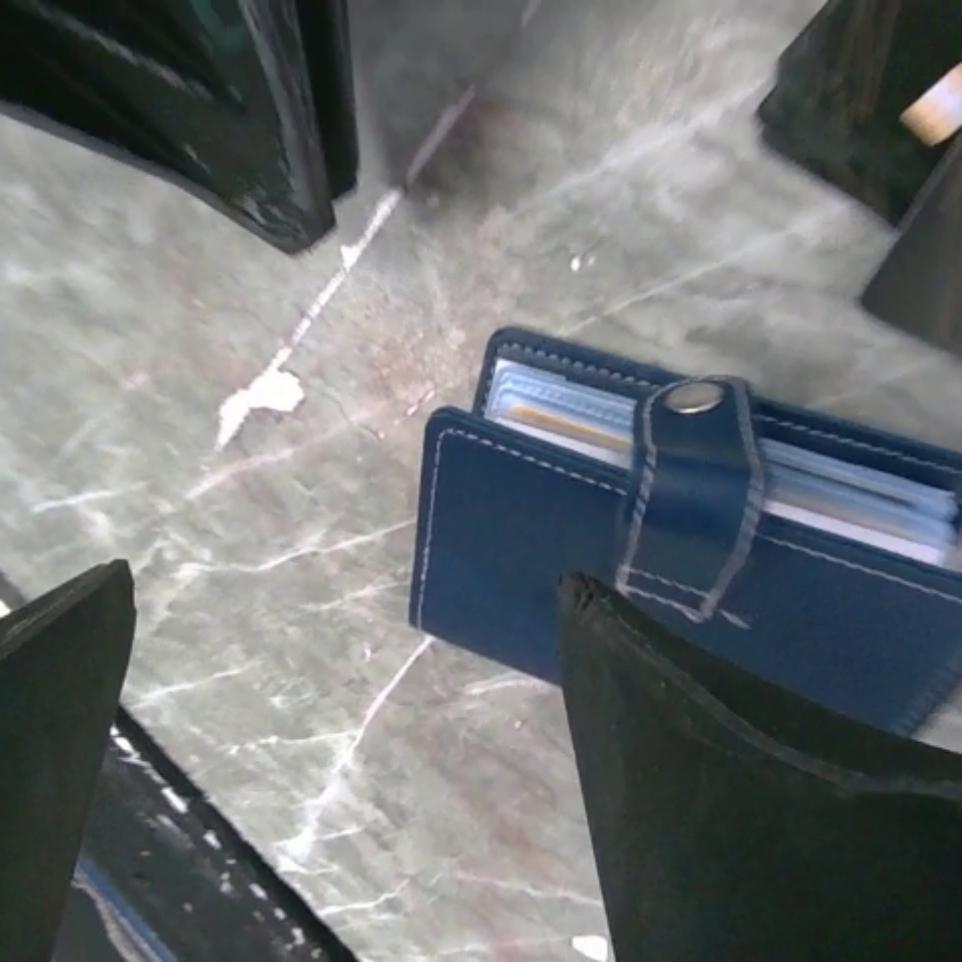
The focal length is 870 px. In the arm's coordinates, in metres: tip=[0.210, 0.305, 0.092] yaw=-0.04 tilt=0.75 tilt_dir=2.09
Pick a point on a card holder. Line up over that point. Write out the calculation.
Card holder: at (842, 620)
Spot straight below the gripper: (435, 518)
Error right in the picture: about 0.079 m
Error up in the picture: about -0.009 m
Picture right, in the arm's axes = (cos(yaw), sin(yaw)) = (cos(-0.04), sin(-0.04)) = (0.999, -0.040)
Picture up, in the arm's axes = (-sin(yaw), cos(yaw)) = (0.040, 0.999)
Move = error right * picture right + error up * picture up = 0.079 * (0.999, -0.040) + (-0.009) * (0.040, 0.999) = (0.079, -0.012) m
Goal = tip + move = (0.210, 0.305) + (0.079, -0.012) = (0.289, 0.293) m
Distance to move = sqrt(0.079^2 + (-0.012)^2) = 0.080 m
Already lined up (within 0.02 m)? 0.080 >= 0.02, so no
